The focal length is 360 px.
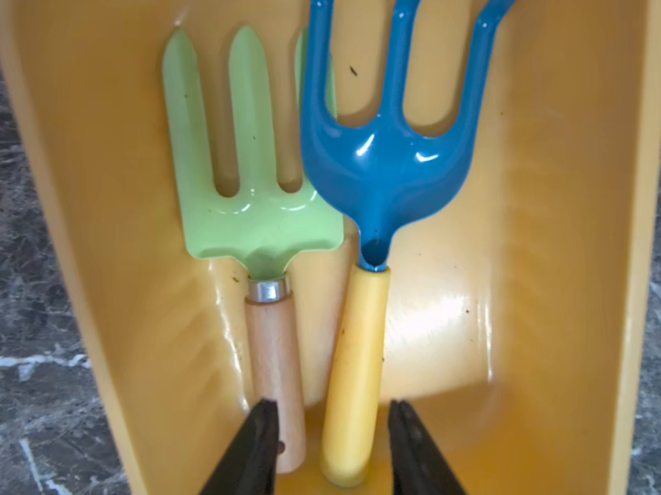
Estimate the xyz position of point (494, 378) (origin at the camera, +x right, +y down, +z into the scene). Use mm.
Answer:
(82, 61, 183)

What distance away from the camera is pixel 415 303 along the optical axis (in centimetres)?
17.6

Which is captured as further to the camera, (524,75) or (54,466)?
(54,466)

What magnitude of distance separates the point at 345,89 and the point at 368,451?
0.158 metres

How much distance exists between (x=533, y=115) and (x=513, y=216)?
0.133 feet

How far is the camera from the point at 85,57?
10.9cm

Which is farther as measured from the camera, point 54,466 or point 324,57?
point 54,466

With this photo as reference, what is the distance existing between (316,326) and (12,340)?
164 millimetres

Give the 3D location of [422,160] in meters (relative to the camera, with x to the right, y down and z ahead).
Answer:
(0.037, -0.033, 0.142)

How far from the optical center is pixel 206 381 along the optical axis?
0.176m

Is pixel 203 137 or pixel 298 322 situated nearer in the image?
pixel 203 137

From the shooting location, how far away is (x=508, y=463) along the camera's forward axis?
171 mm

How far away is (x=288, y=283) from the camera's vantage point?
166mm

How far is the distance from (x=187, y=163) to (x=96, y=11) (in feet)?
0.191

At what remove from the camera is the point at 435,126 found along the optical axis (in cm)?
14.9

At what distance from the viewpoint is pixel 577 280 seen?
4.72 inches

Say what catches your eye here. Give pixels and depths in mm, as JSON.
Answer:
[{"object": "hand rake", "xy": [385, 166], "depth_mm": 142}, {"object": "pale green hand fork", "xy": [257, 221], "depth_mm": 159}]

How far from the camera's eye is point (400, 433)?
85mm
